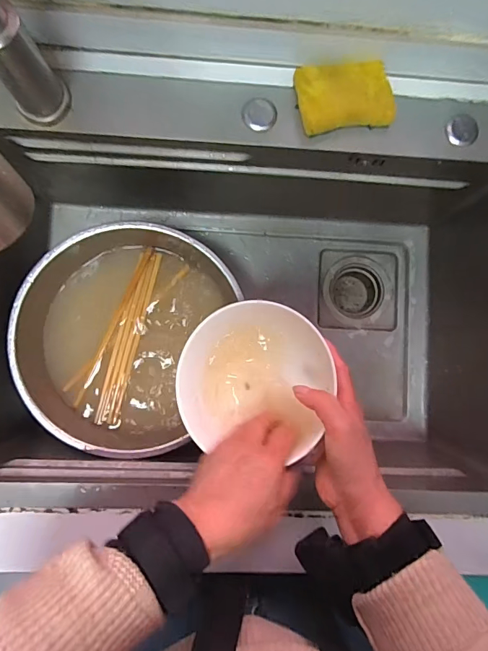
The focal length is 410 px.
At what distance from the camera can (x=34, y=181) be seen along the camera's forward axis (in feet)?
1.732

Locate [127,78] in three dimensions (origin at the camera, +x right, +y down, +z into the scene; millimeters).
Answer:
(-122, -260, 435)

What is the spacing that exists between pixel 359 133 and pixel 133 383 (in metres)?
0.418

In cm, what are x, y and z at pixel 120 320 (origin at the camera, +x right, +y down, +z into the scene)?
(-16.9, -0.7, 56.5)

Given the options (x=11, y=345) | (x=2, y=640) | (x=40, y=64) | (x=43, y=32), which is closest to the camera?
(x=2, y=640)

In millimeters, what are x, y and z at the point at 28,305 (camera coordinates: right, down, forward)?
(-268, -25, 515)

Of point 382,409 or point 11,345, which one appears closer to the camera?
point 11,345

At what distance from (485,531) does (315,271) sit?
1.308 ft

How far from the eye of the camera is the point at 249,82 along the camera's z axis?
1.475 ft

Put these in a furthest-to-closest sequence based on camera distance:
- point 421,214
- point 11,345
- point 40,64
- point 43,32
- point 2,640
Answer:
point 421,214 > point 11,345 > point 43,32 > point 40,64 > point 2,640

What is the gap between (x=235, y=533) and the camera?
300 mm

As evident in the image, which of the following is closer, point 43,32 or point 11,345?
point 43,32

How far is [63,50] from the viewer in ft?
1.446

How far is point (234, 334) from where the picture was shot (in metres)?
0.443

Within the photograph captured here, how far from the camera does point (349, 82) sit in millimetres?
433

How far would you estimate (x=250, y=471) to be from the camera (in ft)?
1.072

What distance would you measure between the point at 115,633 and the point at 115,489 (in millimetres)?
185

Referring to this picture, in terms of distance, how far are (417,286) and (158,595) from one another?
0.563m

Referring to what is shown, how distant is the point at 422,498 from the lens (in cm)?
45.7

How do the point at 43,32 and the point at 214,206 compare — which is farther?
the point at 214,206

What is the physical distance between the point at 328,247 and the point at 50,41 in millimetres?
439

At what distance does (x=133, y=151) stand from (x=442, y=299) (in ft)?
1.544

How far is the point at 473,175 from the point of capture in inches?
20.76
